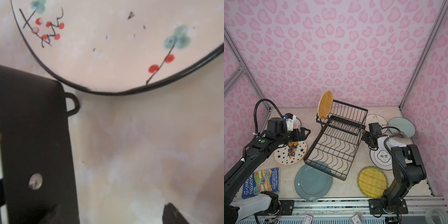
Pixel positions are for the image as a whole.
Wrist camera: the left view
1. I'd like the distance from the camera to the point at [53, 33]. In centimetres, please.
13.3 centimetres
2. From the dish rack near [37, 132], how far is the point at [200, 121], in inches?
3.9 inches
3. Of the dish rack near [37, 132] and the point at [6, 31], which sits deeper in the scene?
the point at [6, 31]
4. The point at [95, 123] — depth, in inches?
5.2 inches
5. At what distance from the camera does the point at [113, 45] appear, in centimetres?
11.5 centimetres
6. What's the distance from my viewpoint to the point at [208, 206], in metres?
0.097 metres
